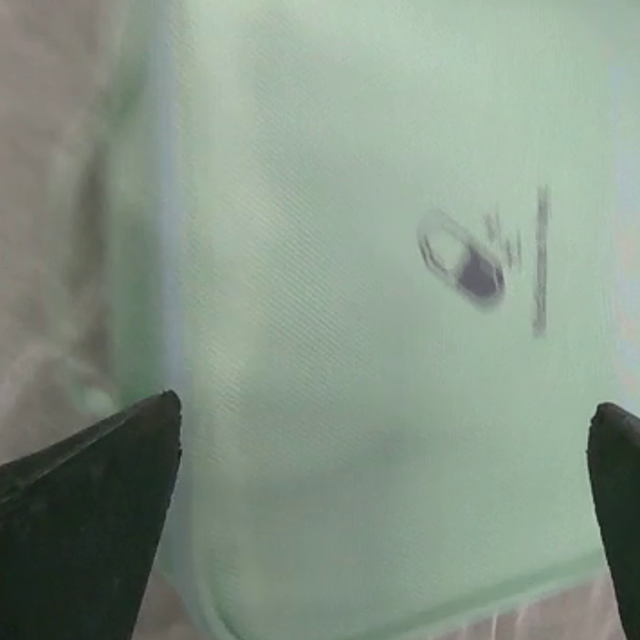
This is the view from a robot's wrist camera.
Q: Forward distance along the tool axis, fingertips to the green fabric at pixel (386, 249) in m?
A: Still 0.084m.
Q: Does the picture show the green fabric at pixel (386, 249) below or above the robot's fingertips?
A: The green fabric at pixel (386, 249) appears above the robot's fingertips in the picture.
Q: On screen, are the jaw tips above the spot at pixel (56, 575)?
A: Yes.
